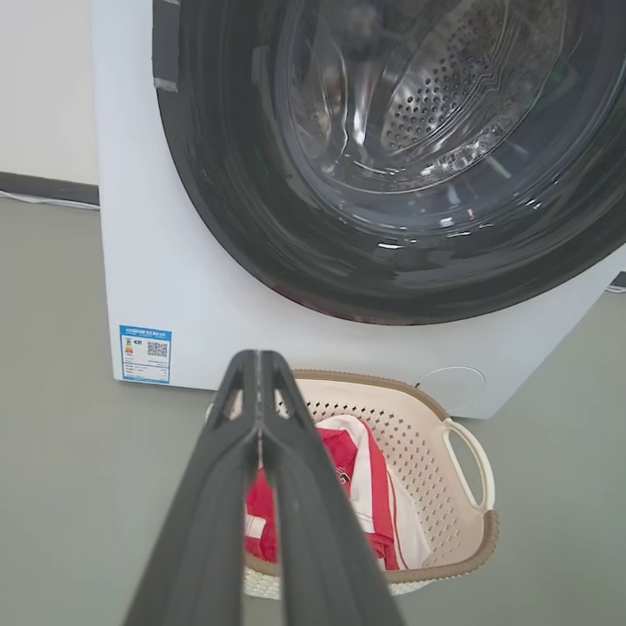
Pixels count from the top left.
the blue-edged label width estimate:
7.2 centimetres
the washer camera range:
45.2 centimetres
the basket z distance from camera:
57.4 centimetres
